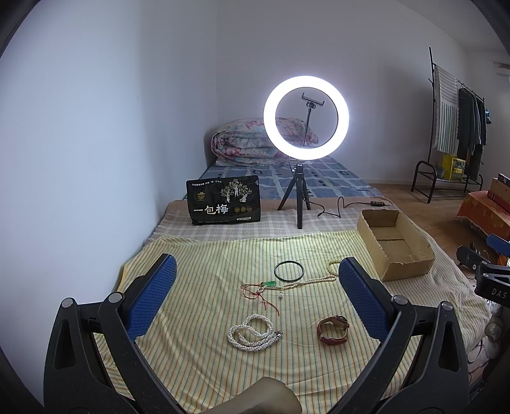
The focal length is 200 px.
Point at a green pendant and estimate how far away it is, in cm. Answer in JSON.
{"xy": [270, 284], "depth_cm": 40.2}
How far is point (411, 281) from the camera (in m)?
0.346
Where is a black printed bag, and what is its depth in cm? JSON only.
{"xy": [225, 199], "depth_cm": 62.6}
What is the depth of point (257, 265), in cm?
46.1
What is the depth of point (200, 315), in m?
0.325
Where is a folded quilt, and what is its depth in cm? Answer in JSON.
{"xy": [245, 145], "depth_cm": 129.9}
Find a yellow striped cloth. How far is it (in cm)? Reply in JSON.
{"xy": [198, 255], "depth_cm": 48.7}
